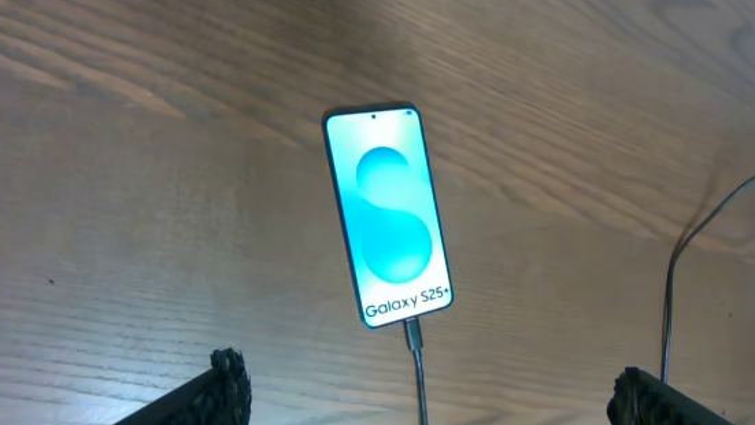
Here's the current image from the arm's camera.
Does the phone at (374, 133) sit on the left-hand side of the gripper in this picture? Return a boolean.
True
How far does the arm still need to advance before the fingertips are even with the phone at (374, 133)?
Approximately 10.0 inches
